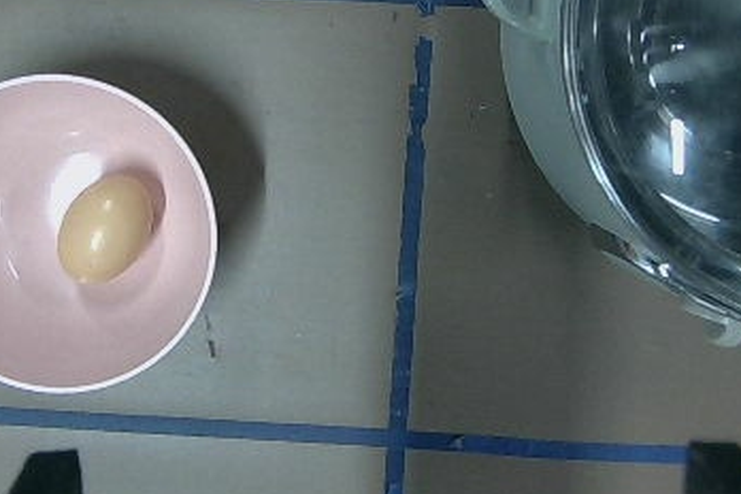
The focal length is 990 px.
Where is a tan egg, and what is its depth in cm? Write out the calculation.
Location: (107, 222)
Edges: (66, 270), (145, 190)
Apparent size = sqrt((145 - 66)**2 + (270 - 190)**2) = 112 px
Physical size ~ 5.6 cm
Depth = focal length * physical size / apparent size = 990 * 5.6 / 112 = 49.5 cm
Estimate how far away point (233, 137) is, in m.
0.521
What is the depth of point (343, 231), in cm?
52.4
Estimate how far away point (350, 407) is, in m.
0.533
